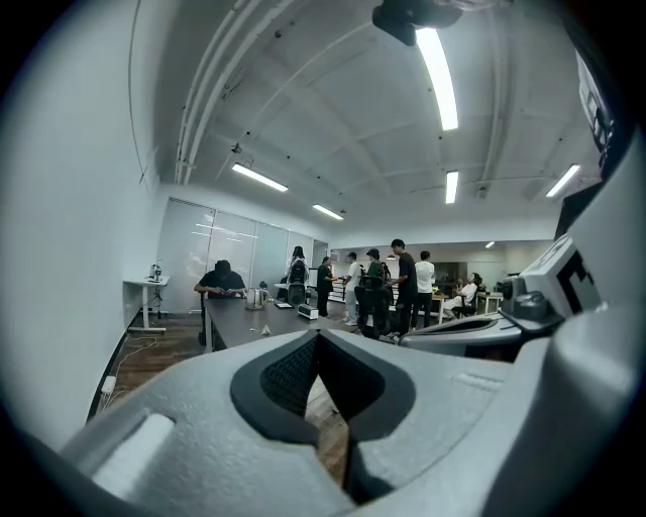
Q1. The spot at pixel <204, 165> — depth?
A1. about 281 cm

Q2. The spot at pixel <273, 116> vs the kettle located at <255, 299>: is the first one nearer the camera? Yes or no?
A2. no

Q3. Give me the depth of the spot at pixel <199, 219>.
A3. about 288 cm

